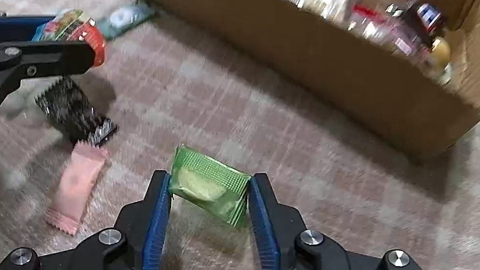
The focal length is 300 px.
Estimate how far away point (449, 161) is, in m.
0.146
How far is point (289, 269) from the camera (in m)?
0.065
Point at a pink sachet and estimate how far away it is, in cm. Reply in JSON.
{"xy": [64, 215], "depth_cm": 13.5}
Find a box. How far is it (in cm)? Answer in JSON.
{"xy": [378, 88], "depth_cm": 13.2}
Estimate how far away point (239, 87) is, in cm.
18.2
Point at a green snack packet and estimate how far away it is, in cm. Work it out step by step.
Pixel: (206, 182)
Edge pixels: (199, 206), (220, 162)
Size in the image = √((220 − 199)² + (206 − 162)²) = 49 px
Real size ≈ 1.9 cm
Distance = focal length × real size / size in the image = 300 × 1.9 / 49 = 11.6 cm
